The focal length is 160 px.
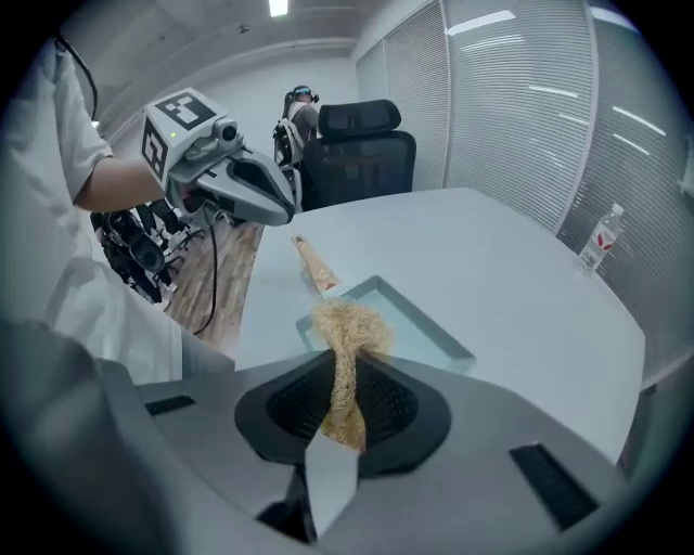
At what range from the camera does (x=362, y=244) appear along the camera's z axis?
15.38 inches

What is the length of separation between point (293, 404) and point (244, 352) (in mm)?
231

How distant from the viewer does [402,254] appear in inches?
13.73

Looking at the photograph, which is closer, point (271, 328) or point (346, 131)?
point (271, 328)

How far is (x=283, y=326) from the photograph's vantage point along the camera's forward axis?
25.3 centimetres

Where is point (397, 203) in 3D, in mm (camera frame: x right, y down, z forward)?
(173, -255, 560)

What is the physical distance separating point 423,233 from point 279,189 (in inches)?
14.23

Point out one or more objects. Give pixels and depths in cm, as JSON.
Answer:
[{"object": "pan", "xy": [418, 324], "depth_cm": 22.0}, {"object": "scrubber", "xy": [348, 324], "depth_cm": 11.5}]

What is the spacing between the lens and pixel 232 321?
981mm

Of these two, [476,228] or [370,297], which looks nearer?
[370,297]

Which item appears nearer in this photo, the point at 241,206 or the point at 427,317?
the point at 241,206

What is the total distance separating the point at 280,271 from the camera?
34.6 centimetres

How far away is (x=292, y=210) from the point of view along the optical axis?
0.523 ft

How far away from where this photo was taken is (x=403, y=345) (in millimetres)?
206

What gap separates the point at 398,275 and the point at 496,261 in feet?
0.776

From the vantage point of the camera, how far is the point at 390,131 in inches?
21.87

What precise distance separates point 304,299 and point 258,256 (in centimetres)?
21.1

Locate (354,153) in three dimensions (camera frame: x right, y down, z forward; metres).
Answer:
(0.016, -0.478, 0.571)
